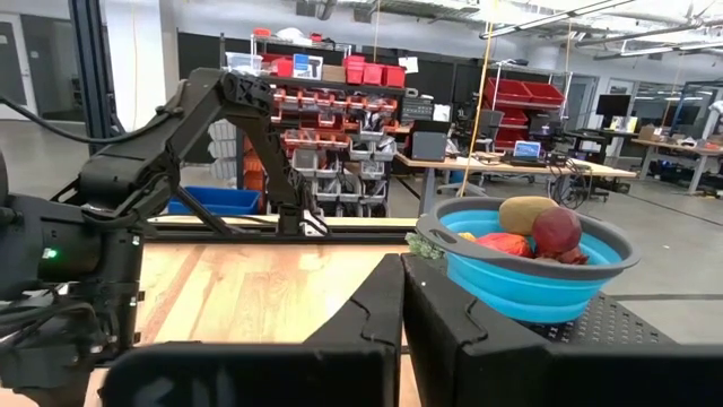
Is pixel (697, 243) less than 3 m out from the lens?

no

Which one is more distant from the lens: pixel (199, 261) or pixel (487, 155)?

Probably pixel (487, 155).

what depth is pixel (42, 372) at
(in m) No need to be exact.

About 0.3 m from the camera.

How much distance lies between pixel (454, 317) and pixel (199, 261), point to point? (in m) No need to be exact.

I'd say 0.7 m.

Nearer to camera: pixel (716, 157), or pixel (454, 317)?

Pixel (454, 317), I think.

